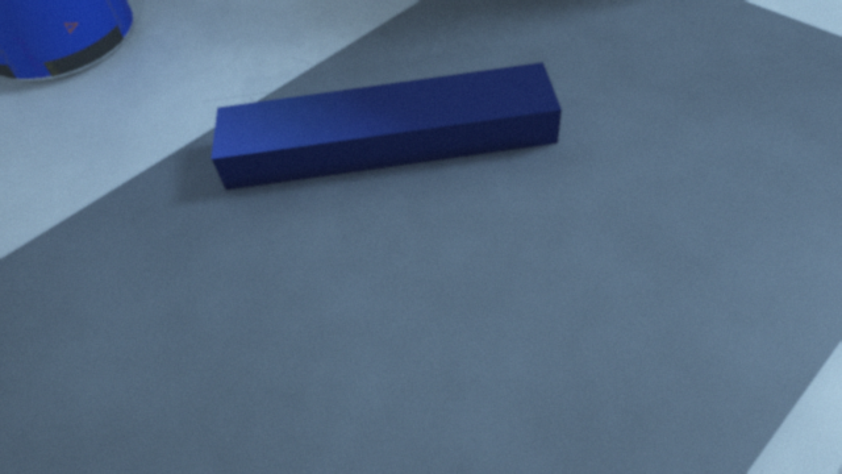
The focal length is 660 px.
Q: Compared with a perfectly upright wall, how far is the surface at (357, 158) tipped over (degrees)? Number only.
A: 0
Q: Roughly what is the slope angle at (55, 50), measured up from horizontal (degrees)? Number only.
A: 90
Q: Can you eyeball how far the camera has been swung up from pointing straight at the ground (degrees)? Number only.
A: 39
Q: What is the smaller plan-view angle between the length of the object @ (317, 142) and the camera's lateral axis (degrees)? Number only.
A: 7
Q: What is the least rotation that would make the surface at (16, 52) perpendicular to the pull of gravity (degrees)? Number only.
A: 90
